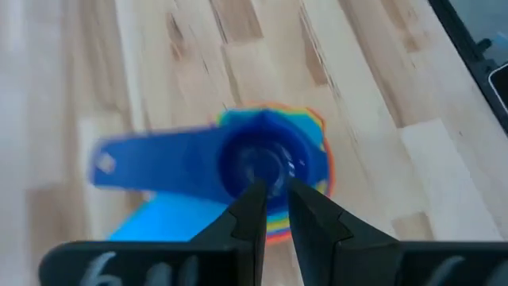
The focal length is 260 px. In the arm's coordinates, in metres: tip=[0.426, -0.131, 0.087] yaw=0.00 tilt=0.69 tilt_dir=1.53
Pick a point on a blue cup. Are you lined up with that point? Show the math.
Blue cup: pixel (266, 162)
Where the gripper would land, going straight down: (273, 199)
Offset right in the picture ≈ -0.003 m
Offset up in the picture ≈ 0.021 m
Picture right, in the arm's axes = (cos(yaw), sin(yaw)) = (cos(0.00), sin(0.00)) = (1.000, 0.000)
Picture up, in the arm's axes = (-sin(yaw), cos(yaw)) = (0.000, 1.000)
Move = offset right * picture right + offset up * picture up = -0.003 * (1.000, 0.000) + 0.021 * (0.000, 1.000) = (-0.003, 0.021) m
Target = tip + move = (0.426, -0.131) + (-0.003, 0.021) = (0.423, -0.110) m
Distance to move = sqrt((-0.003)^2 + 0.021^2) = 0.021 m
Lined up (within 0.02 m)? 0.021 >= 0.02, so no
